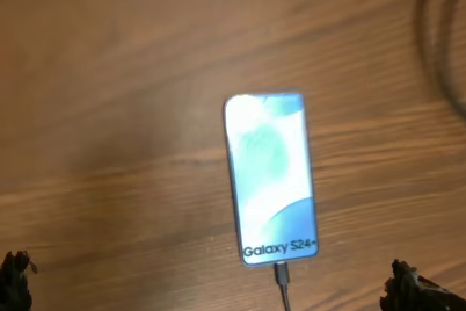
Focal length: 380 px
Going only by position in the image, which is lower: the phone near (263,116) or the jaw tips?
The jaw tips are lower in the image.
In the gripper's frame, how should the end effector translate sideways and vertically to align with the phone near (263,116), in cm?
It's 4.9 cm to the right and 5.3 cm down.
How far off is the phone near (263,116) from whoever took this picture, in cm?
Roughly 35.5 cm from the viewpoint.
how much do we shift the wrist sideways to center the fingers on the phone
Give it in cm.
4.9 cm to the right or so.
